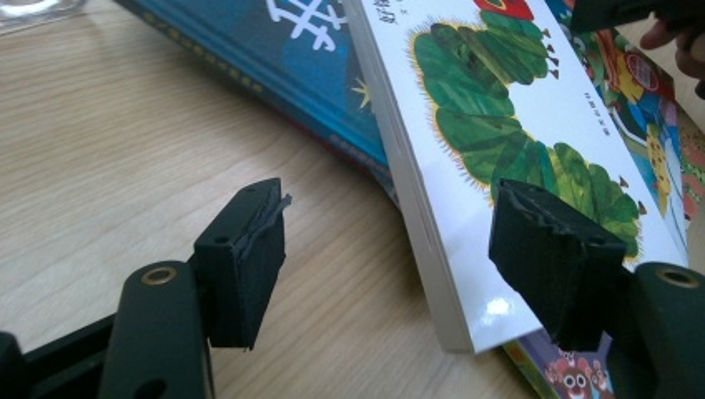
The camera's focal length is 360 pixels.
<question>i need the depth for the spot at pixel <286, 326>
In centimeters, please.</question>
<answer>13.0 centimeters.</answer>
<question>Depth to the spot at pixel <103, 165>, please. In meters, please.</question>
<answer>0.126 meters.</answer>
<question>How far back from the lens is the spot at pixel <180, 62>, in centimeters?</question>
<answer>15.2 centimeters.</answer>
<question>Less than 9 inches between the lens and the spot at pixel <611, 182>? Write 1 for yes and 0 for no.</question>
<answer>1</answer>
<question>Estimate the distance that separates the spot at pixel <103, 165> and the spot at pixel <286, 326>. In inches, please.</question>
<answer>3.4 inches.</answer>
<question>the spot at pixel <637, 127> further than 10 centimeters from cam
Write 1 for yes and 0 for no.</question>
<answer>1</answer>
